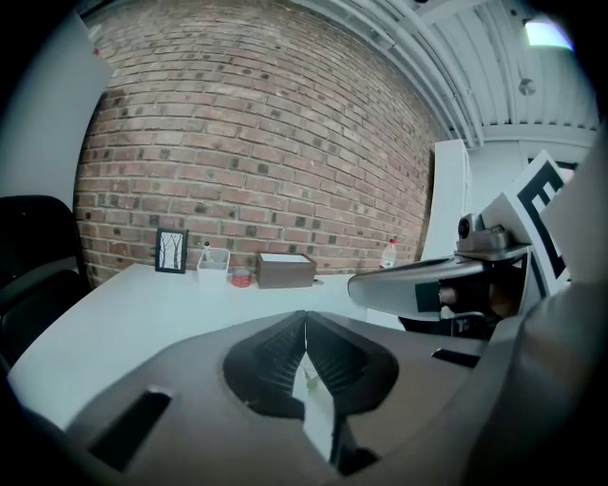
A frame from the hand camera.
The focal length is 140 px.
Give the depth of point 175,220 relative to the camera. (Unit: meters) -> 0.393 m
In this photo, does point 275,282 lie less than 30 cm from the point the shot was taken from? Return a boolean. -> false
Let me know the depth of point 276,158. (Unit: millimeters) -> 490 mm
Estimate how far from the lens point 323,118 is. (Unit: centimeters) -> 51.9 cm
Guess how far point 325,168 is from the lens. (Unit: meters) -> 0.577 m
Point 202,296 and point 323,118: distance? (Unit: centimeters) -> 80.9 cm
